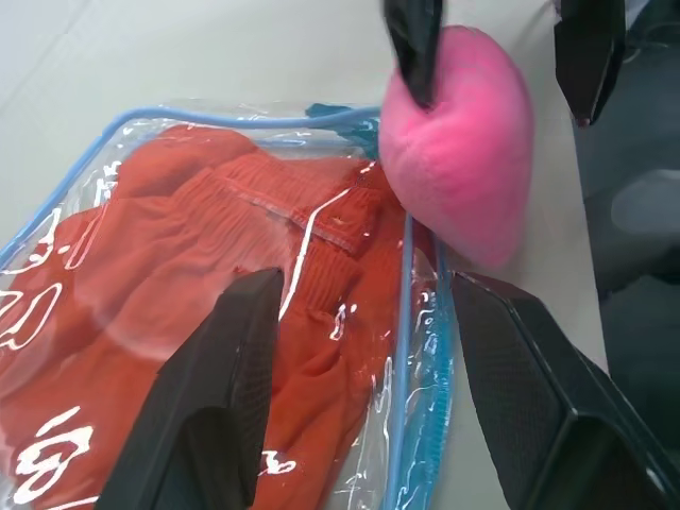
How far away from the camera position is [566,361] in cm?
6.3

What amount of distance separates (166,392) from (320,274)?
12.4cm

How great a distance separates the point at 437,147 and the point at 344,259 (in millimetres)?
71

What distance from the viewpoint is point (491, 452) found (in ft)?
0.247

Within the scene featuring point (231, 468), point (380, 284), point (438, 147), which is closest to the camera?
point (231, 468)

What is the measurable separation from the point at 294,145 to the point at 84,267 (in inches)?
5.15

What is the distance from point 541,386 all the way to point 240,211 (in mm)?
174

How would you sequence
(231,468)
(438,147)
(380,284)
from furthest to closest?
1. (380,284)
2. (438,147)
3. (231,468)

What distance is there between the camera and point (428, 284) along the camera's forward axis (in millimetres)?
182

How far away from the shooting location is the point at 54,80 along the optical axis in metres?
0.376

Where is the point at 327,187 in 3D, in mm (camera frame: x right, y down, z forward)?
(-6, -35, 212)

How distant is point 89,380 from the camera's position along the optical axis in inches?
7.28

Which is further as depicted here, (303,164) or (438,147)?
(303,164)

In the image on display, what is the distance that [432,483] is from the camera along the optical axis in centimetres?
15.2

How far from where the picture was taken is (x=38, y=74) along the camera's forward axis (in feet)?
1.260

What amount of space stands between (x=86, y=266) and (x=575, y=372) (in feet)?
0.717

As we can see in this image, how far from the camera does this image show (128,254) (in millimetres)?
209

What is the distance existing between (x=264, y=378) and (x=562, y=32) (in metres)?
0.170

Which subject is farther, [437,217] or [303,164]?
[303,164]

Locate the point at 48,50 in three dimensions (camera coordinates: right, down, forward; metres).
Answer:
(-0.285, -0.202, 0.404)

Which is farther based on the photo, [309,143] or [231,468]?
[309,143]

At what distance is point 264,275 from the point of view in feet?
0.299

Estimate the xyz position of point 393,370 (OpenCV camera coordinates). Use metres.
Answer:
(0.022, 0.046, 0.168)
